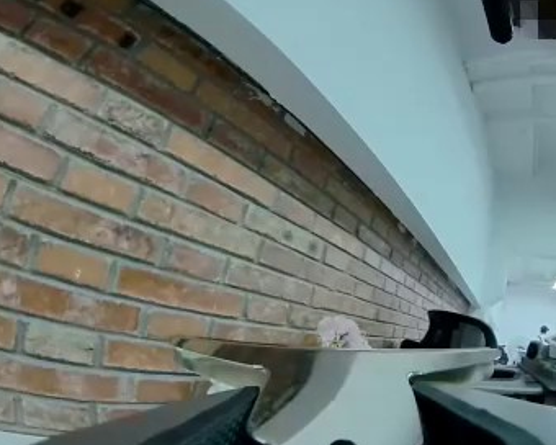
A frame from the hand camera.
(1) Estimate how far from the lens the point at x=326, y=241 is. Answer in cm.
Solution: 62.9 cm.
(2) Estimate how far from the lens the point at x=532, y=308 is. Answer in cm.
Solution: 265.3 cm.
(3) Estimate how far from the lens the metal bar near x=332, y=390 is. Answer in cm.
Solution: 7.2 cm.
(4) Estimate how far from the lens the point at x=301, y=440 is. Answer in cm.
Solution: 5.6 cm.
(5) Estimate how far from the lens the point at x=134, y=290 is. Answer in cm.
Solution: 36.2 cm.
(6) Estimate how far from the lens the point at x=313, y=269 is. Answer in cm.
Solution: 59.7 cm.
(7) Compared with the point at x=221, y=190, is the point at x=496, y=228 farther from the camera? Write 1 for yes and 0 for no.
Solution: 1
